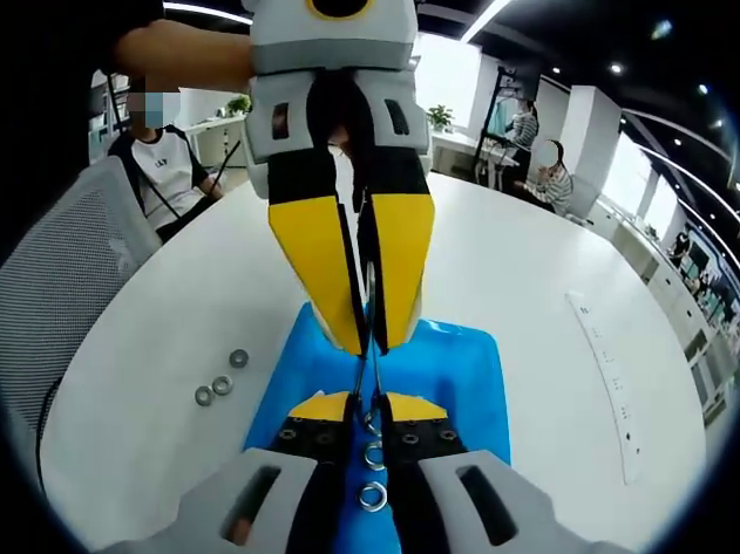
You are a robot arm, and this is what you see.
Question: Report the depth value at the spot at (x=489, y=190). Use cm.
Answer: approximately 62.9 centimetres

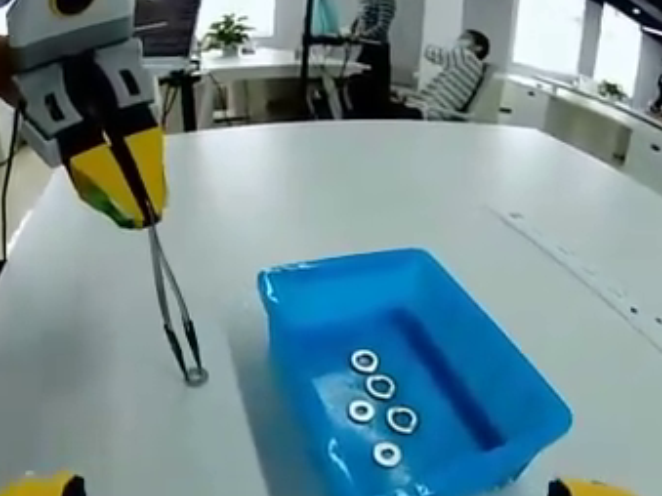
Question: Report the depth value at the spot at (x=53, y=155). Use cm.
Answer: approximately 17.1 centimetres

